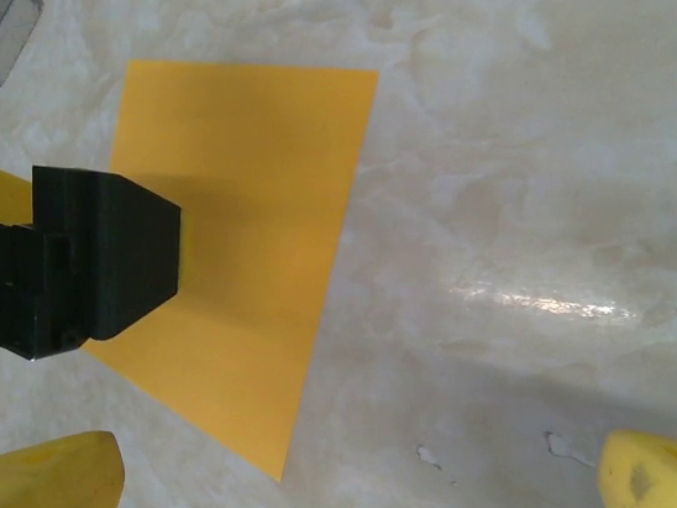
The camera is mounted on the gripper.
| distance camera to pixel [1, 73] | 17.5 centimetres |
| pixel [392, 497] z distance from camera | 19.7 centimetres |
| pixel [428, 434] observed depth | 19.0 centimetres |
| true distance pixel [392, 497] to pixel [169, 310] | 16.4 centimetres |
| d_depth(pixel [169, 310], pixel [649, 455]) | 21.0 centimetres |
